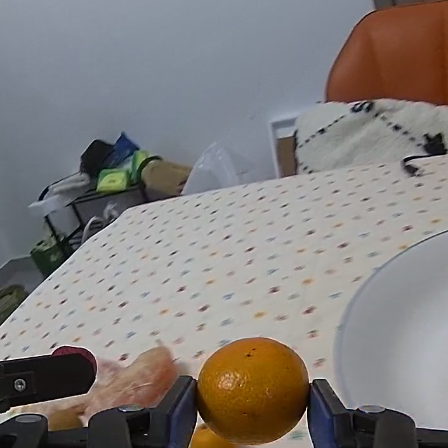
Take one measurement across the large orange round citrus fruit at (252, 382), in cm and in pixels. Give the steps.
Actual size ≈ 3.1 cm
Edges: (252, 337), (252, 444)
Size in pixels = 444 - 337 = 107 px
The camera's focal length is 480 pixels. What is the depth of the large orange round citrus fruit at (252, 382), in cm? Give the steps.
Depth = focal length × actual size / size in pixels = 480 × 3.1 / 107 = 13.9 cm
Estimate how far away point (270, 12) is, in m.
1.536
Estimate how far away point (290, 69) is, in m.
1.642
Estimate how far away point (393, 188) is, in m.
0.456
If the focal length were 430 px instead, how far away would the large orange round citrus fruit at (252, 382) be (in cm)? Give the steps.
Depth = focal length × actual size / size in pixels = 430 × 3.1 / 107 = 12.5 cm
